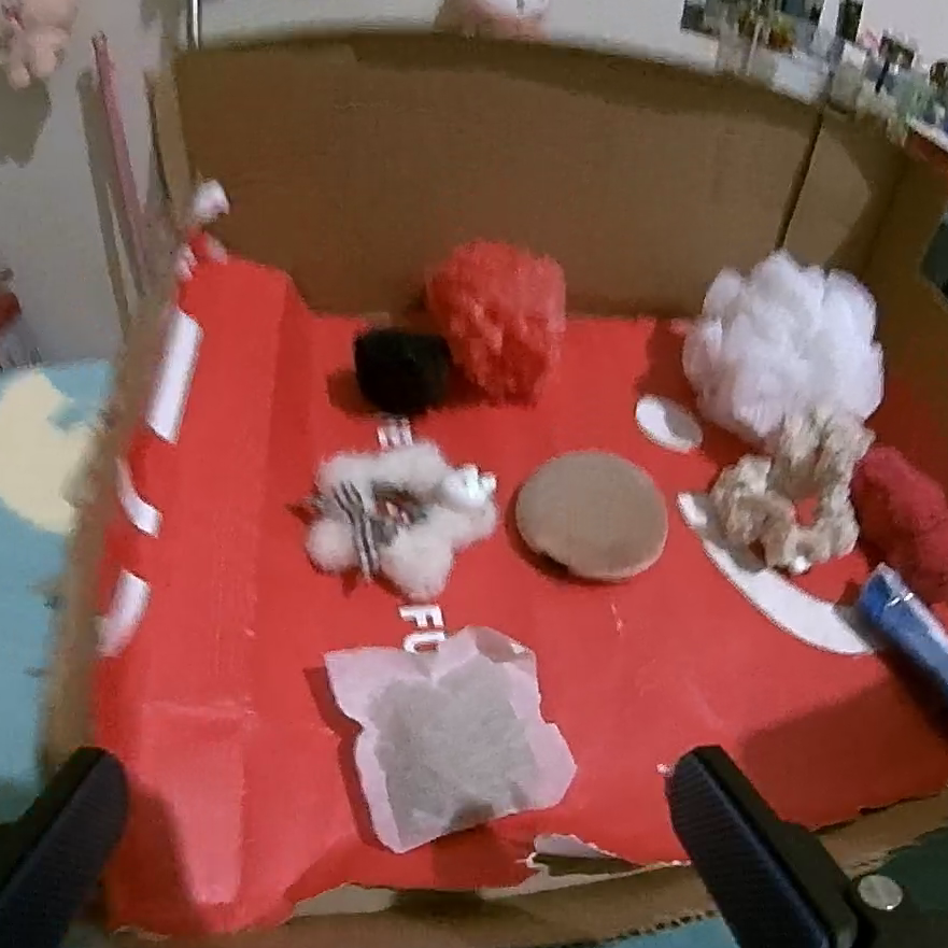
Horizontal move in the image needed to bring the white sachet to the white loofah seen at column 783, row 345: right.
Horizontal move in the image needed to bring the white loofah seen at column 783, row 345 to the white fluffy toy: left.
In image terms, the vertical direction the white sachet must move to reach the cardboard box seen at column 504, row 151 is up.
